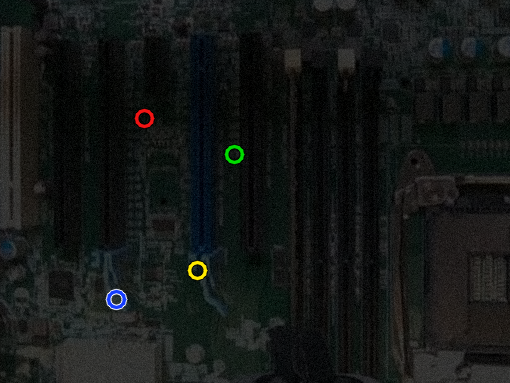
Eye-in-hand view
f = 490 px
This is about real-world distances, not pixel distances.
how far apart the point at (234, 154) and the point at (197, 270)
About 5.2 centimeters

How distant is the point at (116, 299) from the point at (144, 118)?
About 7.6 centimeters

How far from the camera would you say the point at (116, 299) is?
About 20.2 centimeters

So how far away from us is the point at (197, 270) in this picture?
About 21.4 centimeters

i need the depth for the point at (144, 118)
About 21.4 centimeters

